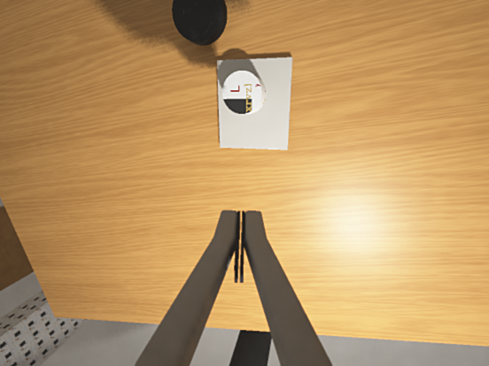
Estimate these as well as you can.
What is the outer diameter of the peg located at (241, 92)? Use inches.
1.6 inches

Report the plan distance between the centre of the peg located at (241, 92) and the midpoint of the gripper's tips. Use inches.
3.3 inches

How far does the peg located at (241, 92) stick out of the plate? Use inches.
1.1 inches

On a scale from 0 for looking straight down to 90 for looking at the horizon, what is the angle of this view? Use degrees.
21°

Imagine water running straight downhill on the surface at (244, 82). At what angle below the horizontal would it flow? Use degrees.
0°

